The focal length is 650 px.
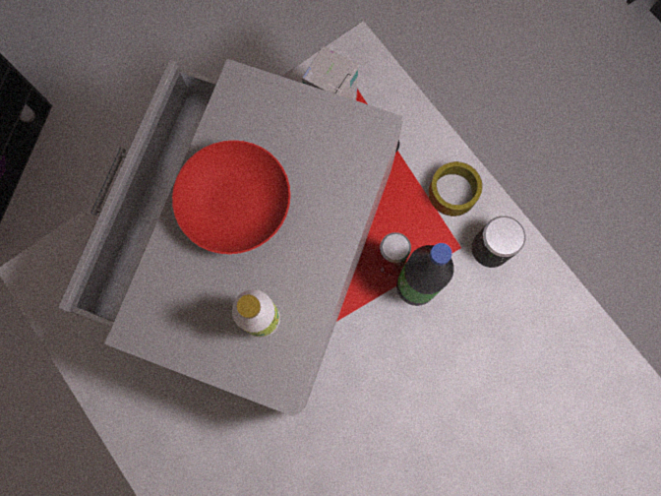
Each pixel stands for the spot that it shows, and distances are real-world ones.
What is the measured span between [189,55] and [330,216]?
5.111 feet

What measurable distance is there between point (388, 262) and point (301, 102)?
12.08 inches

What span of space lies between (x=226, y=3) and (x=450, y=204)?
1546 mm

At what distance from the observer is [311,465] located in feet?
3.848

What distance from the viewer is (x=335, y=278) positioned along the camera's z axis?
1.001m

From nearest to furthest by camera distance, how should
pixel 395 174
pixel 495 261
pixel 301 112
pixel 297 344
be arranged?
pixel 297 344 → pixel 301 112 → pixel 495 261 → pixel 395 174

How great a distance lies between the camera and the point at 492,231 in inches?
45.25

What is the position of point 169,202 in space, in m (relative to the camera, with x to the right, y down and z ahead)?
(-0.255, -0.073, 1.030)

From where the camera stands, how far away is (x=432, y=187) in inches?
48.50

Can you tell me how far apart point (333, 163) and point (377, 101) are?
33.6 centimetres

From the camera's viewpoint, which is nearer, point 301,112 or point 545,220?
point 301,112

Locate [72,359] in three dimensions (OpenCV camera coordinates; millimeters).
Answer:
(-485, 210, 1217)

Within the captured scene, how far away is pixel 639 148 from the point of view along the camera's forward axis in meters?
2.256

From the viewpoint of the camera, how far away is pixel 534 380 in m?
1.202

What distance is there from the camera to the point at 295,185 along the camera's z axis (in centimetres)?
103.4

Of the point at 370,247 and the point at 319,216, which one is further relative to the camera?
the point at 370,247

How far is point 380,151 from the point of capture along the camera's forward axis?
1045mm
